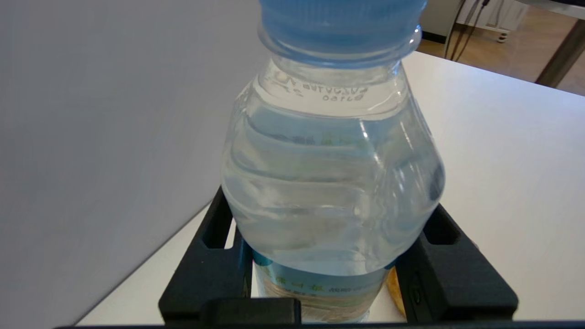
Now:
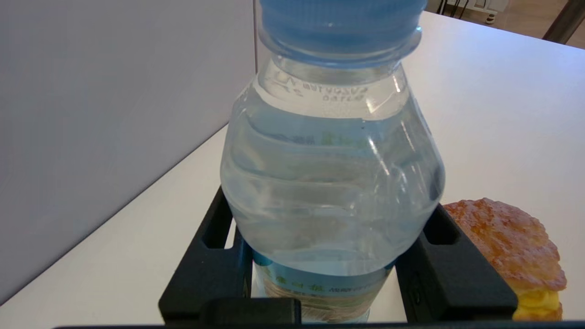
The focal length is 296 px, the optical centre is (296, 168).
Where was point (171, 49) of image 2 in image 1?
[217, 116]
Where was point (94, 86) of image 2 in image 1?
[169, 148]
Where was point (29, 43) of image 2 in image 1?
[140, 130]
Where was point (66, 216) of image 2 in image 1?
[144, 235]
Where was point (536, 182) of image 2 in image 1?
[498, 212]
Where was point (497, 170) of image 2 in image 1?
[468, 202]
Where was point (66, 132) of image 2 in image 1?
[151, 180]
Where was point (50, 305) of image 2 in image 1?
[136, 296]
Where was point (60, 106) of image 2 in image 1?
[150, 164]
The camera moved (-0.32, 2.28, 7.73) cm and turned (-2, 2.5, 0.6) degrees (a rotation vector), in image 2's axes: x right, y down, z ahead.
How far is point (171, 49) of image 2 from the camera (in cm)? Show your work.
Match in image 1: (217, 116)
Lens distortion: small
Without the rotation = (217, 116) rotated by (2, -2.5, -0.6) degrees = (202, 105)
Parallax in y = 105 - 49 = 56 px
Pixels from centre = 105 - 168 = -63 px
Depth = (focal length · move down - pixels from centre · move ahead) / parallax = (296 · 2.28 - (-63) · 7.73) / 56 = (674.88 - (-486.99)) / 56 = 1161.87 / 56 = 20.7 cm
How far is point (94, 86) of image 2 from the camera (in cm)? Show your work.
Match in image 1: (169, 148)
Lens distortion: small
Without the rotation = (169, 148) rotated by (2, -2.5, -0.6) degrees = (153, 139)
Parallax in x = 153 - 94 = 59 px
Pixels from centre = 153 - 296 = -143 px
Depth = (focal length · move right - pixels from centre · move ahead) / parallax = (296 · (-0.32) - (-143) · 7.73) / 59 = (-94.72 - (-1105.39)) / 59 = 1010.67 / 59 = 17.1 cm
